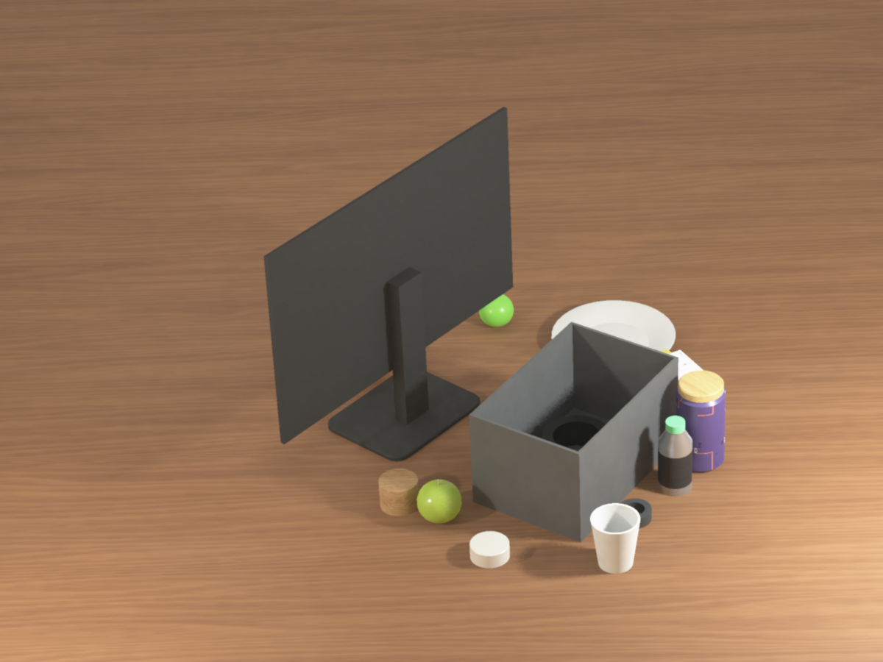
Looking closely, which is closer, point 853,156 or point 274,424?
point 274,424

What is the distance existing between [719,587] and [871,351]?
0.684 meters

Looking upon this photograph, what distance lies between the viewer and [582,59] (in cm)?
564.5

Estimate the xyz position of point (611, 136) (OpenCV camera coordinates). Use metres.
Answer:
(0.326, -0.372, 5.386)

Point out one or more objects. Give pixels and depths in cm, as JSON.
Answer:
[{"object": "cylinder", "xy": [398, 492], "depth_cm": 440.7}, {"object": "bottle", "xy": [675, 459], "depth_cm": 440.4}]

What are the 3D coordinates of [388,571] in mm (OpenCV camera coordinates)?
(-82, 369, 4319)

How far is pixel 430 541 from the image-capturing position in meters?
4.378

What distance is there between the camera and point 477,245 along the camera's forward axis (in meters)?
4.642

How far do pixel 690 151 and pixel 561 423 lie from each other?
38.19 inches

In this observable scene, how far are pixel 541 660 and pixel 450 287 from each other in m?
0.753

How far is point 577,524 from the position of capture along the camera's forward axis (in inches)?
170.98

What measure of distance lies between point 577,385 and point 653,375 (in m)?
0.158

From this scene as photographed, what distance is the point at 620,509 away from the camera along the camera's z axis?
429.7 cm

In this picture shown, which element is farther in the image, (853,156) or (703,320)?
(853,156)

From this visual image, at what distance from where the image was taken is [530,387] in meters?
4.498

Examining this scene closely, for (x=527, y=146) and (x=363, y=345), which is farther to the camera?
(x=527, y=146)

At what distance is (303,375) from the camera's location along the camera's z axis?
4399 mm

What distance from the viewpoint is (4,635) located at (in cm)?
423.3
